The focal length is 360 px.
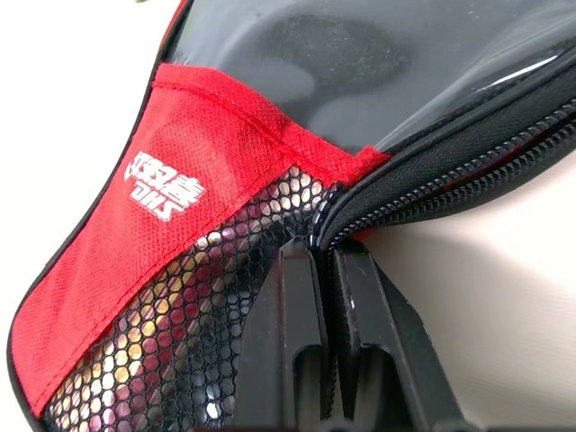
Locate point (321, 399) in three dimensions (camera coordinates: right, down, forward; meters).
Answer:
(0.007, 0.033, 0.063)

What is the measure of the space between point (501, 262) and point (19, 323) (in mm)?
167

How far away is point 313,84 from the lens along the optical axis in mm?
109

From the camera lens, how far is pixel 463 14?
0.092 meters

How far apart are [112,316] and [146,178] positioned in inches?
1.70

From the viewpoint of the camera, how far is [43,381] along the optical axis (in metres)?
0.114

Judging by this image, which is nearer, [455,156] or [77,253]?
[455,156]

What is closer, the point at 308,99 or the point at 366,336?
the point at 366,336

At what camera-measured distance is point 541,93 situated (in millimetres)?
70

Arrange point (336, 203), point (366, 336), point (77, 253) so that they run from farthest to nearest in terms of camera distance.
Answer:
1. point (77, 253)
2. point (336, 203)
3. point (366, 336)

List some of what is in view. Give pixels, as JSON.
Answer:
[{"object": "mesh pocket", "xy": [172, 351]}]

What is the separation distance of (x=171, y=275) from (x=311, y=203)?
0.045 meters

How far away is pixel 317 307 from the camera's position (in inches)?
2.66

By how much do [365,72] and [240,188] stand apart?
0.049m

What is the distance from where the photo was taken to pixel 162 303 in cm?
10.0

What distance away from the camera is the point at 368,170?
0.279 feet

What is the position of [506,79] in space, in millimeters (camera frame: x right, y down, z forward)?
(50, -30, 78)

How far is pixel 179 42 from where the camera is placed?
0.153 meters
